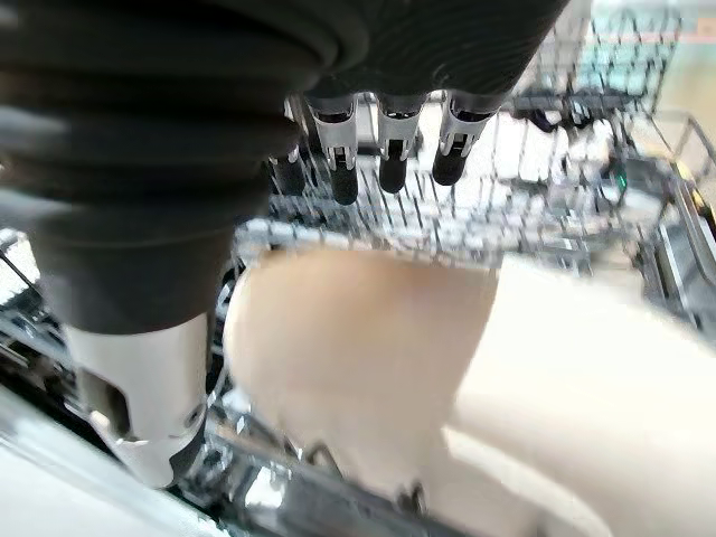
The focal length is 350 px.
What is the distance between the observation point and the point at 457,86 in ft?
0.29

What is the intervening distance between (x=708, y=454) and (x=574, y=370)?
29 millimetres

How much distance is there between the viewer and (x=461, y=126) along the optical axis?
4.97 inches

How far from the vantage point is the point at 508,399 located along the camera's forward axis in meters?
0.09

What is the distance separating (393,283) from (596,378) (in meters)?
0.06

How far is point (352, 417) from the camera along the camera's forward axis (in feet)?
0.33

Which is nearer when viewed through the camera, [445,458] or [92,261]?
[92,261]

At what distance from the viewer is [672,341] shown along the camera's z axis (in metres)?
0.09

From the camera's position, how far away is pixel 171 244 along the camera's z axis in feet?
0.22

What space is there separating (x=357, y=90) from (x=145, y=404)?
0.10 m

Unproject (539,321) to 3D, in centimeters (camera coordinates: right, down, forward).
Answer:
(5.5, 1.0, 9.8)

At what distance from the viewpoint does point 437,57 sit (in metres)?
0.08

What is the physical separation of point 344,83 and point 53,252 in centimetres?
7.4

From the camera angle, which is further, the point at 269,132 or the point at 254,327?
the point at 254,327

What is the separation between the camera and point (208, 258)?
0.07 m

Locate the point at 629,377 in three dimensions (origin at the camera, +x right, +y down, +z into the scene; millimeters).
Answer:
(70, 22, 86)

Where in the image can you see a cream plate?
(358, 347)
